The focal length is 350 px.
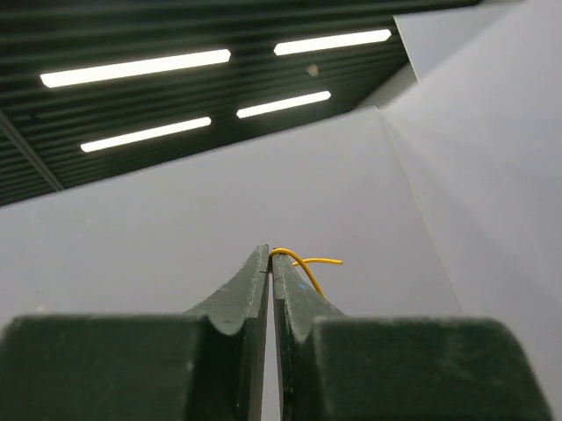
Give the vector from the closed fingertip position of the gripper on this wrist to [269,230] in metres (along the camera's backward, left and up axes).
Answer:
(-0.591, 0.009, -0.018)

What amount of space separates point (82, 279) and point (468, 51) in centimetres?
84.5

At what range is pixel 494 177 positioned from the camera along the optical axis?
2.313 feet

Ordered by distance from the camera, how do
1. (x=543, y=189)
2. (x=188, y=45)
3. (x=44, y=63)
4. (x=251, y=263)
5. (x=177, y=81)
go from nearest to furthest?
(x=251, y=263) → (x=543, y=189) → (x=44, y=63) → (x=188, y=45) → (x=177, y=81)

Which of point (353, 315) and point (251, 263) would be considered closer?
point (251, 263)

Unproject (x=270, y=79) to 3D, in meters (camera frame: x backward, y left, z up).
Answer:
(-2.824, 0.026, 1.105)

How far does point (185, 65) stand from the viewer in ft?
7.014

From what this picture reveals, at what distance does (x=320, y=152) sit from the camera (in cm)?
82.2

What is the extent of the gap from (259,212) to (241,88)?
225.4 cm

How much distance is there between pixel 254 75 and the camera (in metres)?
2.685

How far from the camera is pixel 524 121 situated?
62.5 cm

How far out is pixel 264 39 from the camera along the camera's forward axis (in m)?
2.381

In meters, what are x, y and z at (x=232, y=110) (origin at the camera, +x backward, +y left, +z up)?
(-2.987, 0.363, 0.900)

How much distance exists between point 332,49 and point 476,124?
2455 mm

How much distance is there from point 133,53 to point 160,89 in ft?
1.367

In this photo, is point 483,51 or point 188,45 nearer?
point 483,51

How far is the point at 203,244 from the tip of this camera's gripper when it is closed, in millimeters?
556

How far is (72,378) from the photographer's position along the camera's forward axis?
0.030 meters

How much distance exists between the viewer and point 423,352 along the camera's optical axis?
1.25 inches

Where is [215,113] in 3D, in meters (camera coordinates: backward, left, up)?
(-2.915, 0.496, 0.849)

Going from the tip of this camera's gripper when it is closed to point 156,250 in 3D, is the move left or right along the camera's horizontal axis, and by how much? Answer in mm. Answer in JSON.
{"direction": "left", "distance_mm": 221}

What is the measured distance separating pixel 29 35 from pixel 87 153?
119.6cm

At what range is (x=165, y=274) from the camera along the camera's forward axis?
25.59 inches

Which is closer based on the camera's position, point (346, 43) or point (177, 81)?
point (177, 81)

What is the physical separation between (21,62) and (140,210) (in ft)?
5.207

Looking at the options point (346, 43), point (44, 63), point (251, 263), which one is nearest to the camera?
point (251, 263)

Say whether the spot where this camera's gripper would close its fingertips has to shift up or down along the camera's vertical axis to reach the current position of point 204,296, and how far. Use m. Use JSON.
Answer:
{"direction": "down", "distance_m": 0.143}
